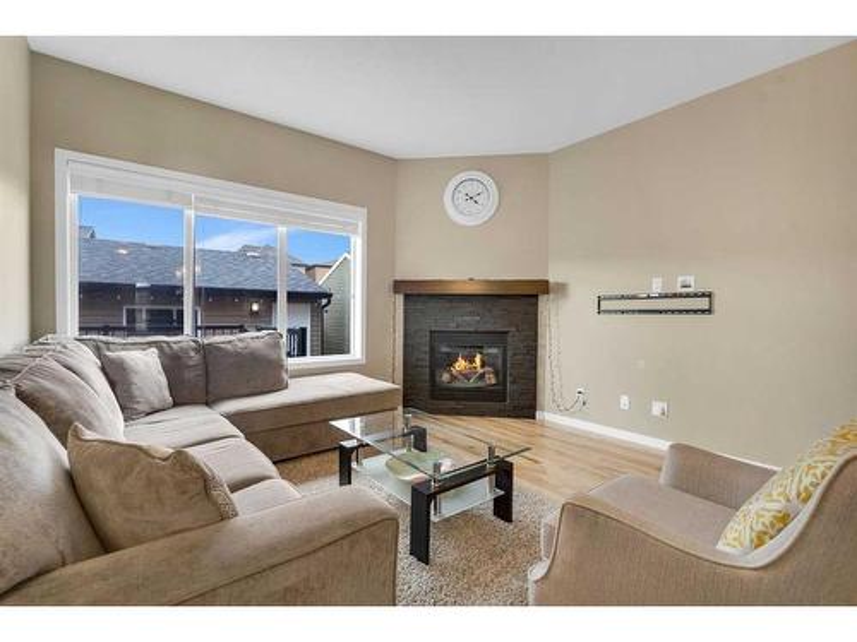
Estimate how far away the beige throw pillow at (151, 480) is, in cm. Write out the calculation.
Edge pixels: (74, 488), (228, 488)
Actual span: about 33.0 cm
Span in pixels = 228 - 74 = 154 px
Focal length: about 400 px
Depth = focal length * actual span / span in pixels = 400 * 33.0 / 154 = 85.7 cm
